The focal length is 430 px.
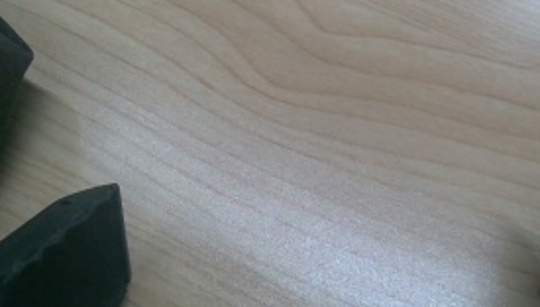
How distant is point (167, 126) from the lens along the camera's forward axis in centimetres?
11.9

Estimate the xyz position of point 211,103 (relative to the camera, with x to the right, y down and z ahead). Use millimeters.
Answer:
(-16, -14, 122)

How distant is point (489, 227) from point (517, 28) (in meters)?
0.067

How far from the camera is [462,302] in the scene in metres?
0.092

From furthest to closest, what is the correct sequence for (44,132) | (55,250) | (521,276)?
(44,132) > (521,276) > (55,250)

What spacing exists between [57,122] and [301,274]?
79 mm

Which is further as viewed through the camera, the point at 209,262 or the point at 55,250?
the point at 209,262

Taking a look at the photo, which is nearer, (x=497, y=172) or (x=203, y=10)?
(x=497, y=172)

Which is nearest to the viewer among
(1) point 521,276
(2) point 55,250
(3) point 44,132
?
(2) point 55,250

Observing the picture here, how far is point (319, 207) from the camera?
10.5cm

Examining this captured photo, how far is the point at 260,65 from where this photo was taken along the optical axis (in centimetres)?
12.7

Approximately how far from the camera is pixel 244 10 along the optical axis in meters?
0.138

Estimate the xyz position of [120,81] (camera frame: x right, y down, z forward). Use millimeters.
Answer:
(-43, -21, 127)

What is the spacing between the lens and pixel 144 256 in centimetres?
10.2

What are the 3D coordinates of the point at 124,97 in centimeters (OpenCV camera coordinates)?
(-4.1, -1.6, 12.4)

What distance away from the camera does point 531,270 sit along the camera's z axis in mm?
94

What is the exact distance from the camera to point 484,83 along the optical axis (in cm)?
11.9

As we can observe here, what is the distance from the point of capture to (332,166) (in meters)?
0.110

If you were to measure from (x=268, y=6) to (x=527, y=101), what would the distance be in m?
0.082

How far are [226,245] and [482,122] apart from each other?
75 mm

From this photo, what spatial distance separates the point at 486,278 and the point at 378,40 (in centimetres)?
7.4
